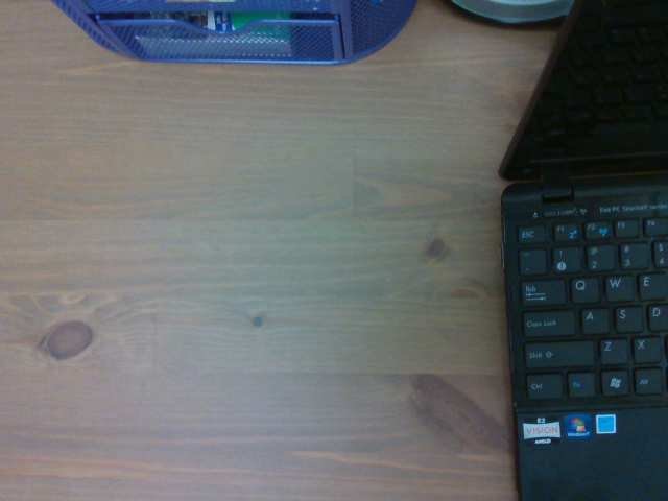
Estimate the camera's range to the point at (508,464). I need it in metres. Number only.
0.355

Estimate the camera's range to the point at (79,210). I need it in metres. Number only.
0.394

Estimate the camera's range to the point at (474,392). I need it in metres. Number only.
0.363

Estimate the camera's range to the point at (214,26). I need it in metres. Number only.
0.358

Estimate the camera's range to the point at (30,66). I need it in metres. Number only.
0.407

